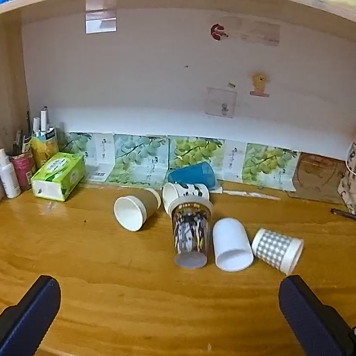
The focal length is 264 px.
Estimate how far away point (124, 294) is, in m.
0.40
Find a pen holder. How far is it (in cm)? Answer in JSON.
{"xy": [44, 144], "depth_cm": 63.1}
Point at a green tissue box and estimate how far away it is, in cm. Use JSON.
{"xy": [58, 176], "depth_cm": 57.2}
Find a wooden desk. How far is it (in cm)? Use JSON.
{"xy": [123, 301], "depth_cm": 39.2}
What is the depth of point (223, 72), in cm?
56.0
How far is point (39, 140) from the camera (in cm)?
61.9
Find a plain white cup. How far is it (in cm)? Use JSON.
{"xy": [231, 244], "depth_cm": 42.7}
